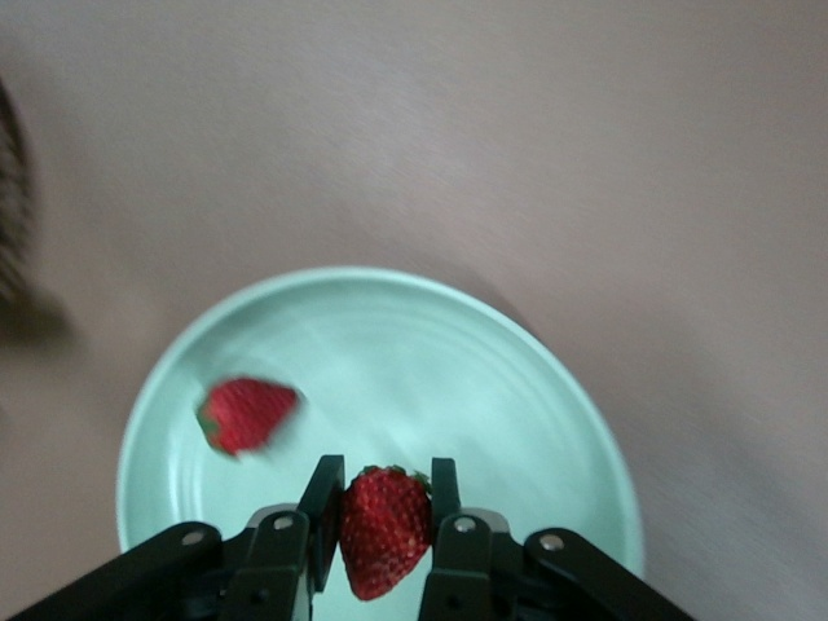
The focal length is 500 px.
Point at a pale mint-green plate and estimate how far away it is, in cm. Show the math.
Position in the image: (412, 374)
Edges: (136, 403), (606, 426)
Apparent size = √((606 - 136)² + (426 - 403)²) = 471 px
Physical size ≈ 17.7 cm
Depth = focal length · physical size / apparent size = 500 · 17.7 / 471 = 18.8 cm
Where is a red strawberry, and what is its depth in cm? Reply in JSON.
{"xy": [386, 505], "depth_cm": 14.3}
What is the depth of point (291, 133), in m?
0.208
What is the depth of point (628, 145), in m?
0.187
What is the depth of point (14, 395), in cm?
24.0
